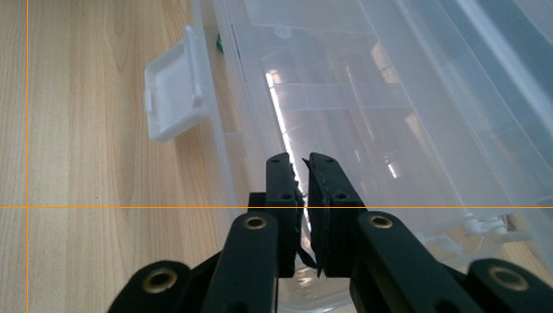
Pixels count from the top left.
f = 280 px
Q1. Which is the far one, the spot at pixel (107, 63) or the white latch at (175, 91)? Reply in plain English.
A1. Probably the spot at pixel (107, 63).

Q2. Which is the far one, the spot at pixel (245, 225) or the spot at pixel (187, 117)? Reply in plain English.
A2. The spot at pixel (187, 117).

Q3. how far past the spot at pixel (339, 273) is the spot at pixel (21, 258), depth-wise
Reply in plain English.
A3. 10.8 cm farther.

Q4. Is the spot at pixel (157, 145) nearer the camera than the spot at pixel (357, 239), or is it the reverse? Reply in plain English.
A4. The spot at pixel (357, 239).

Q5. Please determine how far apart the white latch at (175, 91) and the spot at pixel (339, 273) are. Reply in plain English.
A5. Close to 17.4 cm.

